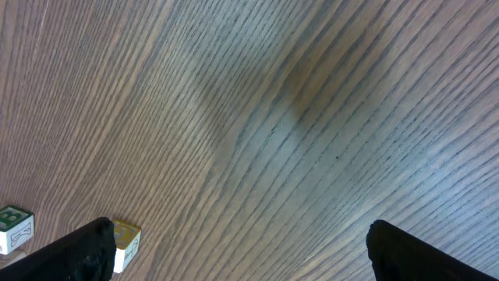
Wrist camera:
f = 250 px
Fingertips: closer than 0.5 m to the block near (x=16, y=218)? Write 1 for yes and 0 for no. Answer: 1
